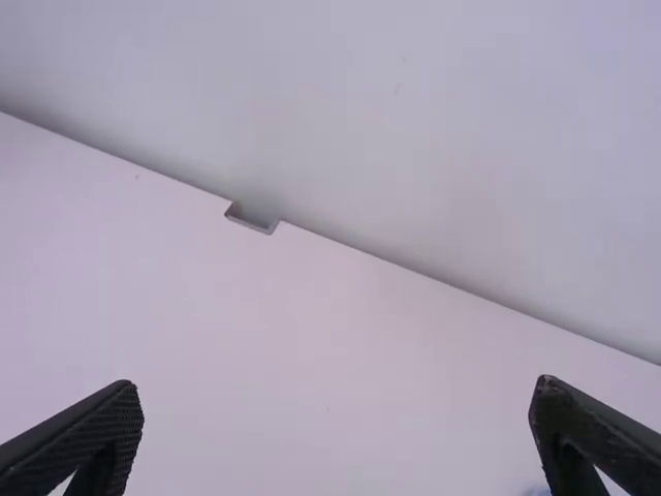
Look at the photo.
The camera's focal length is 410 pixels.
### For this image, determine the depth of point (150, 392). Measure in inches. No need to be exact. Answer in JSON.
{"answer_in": 14}

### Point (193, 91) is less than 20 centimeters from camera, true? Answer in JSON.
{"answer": false}

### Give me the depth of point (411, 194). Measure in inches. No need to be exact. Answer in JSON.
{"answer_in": 18}

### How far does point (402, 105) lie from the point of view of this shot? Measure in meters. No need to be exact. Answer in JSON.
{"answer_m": 0.39}

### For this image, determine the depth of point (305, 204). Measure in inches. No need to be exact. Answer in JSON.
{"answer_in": 20}

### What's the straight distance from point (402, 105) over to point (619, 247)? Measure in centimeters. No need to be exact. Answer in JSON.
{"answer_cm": 28}

